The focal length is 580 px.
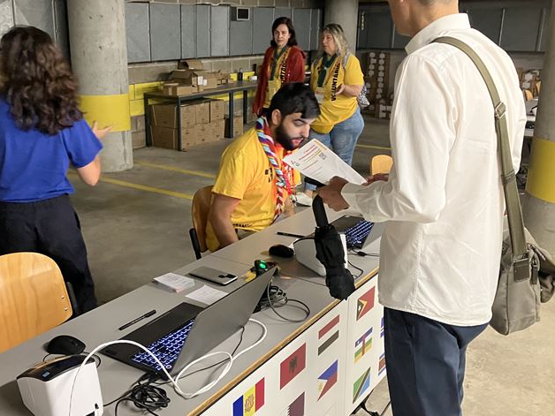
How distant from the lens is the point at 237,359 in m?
1.62

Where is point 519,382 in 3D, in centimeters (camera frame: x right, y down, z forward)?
(119, 86, 292)

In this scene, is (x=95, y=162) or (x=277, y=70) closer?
(x=95, y=162)

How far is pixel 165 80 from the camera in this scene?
331 inches

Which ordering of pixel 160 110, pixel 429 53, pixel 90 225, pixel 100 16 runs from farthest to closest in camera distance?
1. pixel 160 110
2. pixel 100 16
3. pixel 90 225
4. pixel 429 53

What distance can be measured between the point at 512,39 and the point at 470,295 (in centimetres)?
1079

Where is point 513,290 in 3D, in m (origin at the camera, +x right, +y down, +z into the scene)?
(0.69, 0.24, 1.72)

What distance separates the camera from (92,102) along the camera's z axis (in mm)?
6612

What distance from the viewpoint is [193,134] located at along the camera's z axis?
27.6 ft

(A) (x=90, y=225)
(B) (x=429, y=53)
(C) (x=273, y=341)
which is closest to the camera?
(B) (x=429, y=53)

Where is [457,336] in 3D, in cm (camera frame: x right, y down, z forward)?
(51, 37, 166)

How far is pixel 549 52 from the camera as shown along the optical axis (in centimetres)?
418

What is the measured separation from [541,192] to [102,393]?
3.78 metres

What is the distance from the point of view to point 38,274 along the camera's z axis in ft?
6.79

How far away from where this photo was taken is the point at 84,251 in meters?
2.61

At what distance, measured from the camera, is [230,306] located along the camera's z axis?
1529 millimetres

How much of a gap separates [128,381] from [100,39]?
5702 millimetres

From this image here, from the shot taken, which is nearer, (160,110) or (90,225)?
(90,225)

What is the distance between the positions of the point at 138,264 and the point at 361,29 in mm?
9761

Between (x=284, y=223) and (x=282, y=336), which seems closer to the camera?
(x=282, y=336)

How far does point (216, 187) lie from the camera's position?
269cm

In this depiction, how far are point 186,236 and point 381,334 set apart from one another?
2.57 meters

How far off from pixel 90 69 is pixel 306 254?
509cm
